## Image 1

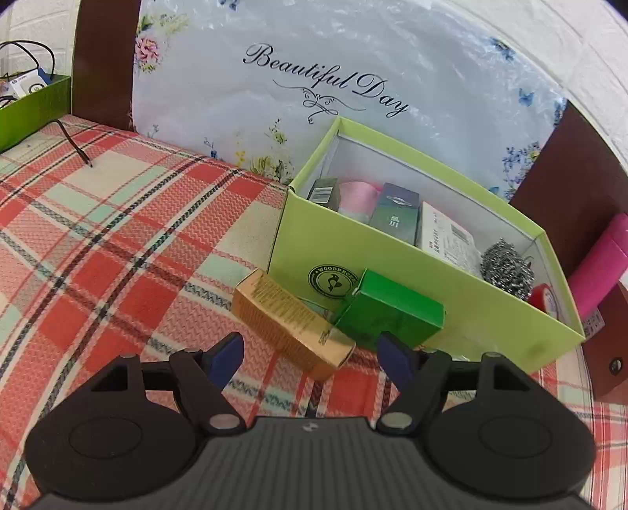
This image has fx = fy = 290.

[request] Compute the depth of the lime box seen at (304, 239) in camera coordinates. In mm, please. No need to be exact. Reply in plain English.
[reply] The lime box seen at (304, 239) sits 176 mm from the camera.
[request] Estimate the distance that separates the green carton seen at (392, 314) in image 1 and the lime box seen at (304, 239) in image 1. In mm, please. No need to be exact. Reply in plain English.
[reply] Measured point to point, the green carton seen at (392, 314) in image 1 and the lime box seen at (304, 239) in image 1 are 70 mm apart.
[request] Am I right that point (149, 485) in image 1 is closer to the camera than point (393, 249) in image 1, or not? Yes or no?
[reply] yes
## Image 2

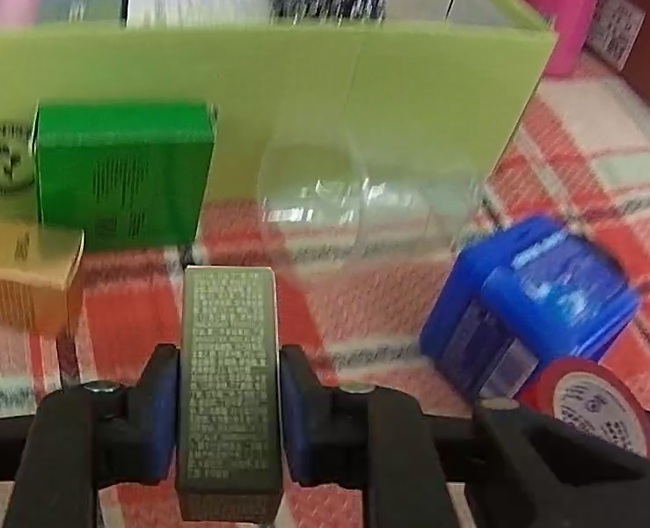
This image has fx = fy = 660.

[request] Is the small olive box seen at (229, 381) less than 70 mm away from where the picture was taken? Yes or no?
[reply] no
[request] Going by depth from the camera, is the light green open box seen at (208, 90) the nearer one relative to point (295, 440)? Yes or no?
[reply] no
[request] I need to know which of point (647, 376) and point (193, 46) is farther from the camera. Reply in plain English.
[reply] Of point (647, 376) and point (193, 46), the camera is farther from point (647, 376).
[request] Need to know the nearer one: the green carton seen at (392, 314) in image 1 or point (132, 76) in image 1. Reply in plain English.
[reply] Out of the green carton seen at (392, 314) in image 1 and point (132, 76) in image 1, closest to the camera is the green carton seen at (392, 314) in image 1.
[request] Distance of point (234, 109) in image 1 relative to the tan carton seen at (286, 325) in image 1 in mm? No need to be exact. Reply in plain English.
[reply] The actual distance between the tan carton seen at (286, 325) in image 1 and point (234, 109) in image 1 is close to 248 mm.
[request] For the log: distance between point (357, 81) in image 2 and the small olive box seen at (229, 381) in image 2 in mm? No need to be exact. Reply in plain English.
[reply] Straight-line distance, point (357, 81) in image 2 to the small olive box seen at (229, 381) in image 2: 146 mm.
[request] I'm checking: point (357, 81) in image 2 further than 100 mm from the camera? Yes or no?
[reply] yes
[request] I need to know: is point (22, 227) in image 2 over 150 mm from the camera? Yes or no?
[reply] yes
